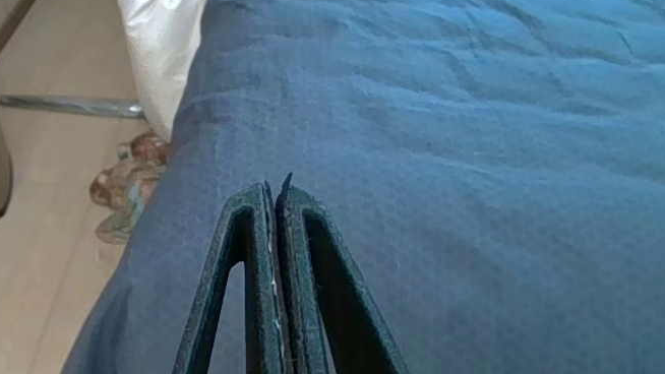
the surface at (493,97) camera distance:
47.2 centimetres
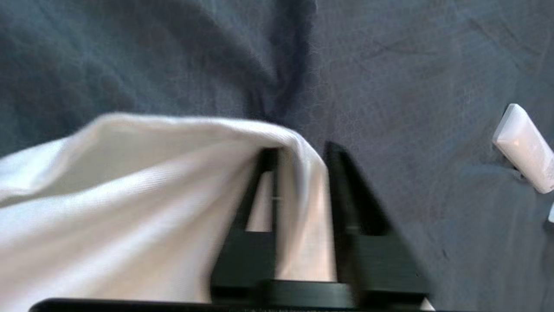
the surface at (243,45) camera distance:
15.0 centimetres
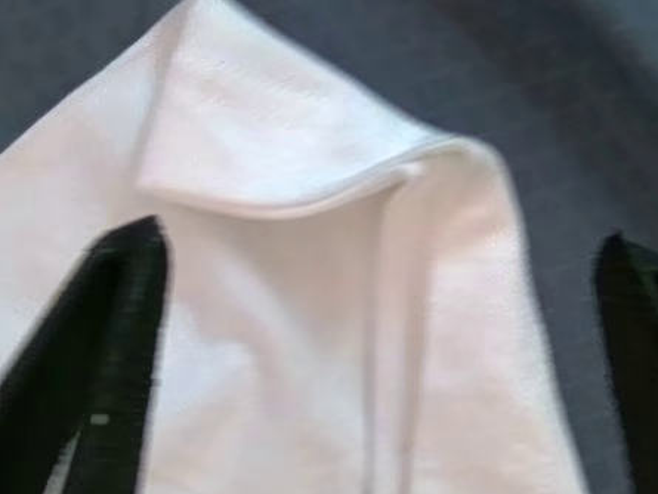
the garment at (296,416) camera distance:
18.8 centimetres
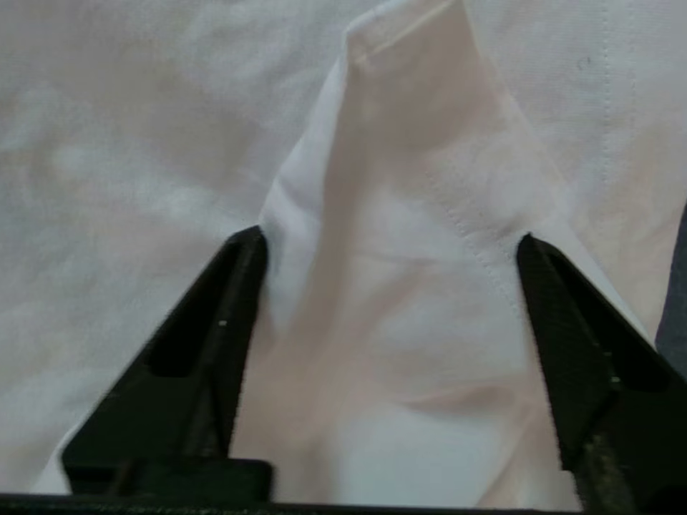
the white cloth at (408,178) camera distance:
11.5 centimetres
